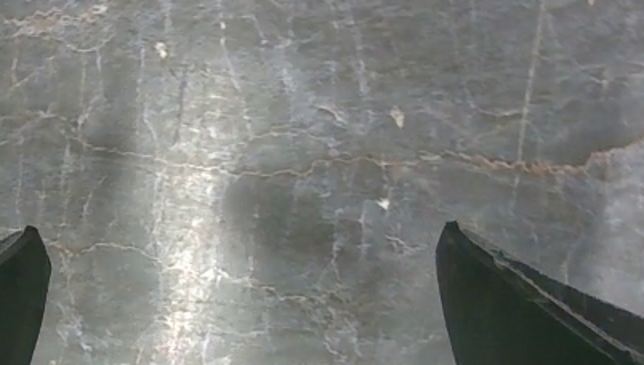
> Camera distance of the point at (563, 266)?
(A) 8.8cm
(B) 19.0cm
B
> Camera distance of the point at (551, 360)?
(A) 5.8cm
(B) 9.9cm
B
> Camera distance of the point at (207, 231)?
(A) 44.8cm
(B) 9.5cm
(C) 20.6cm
C
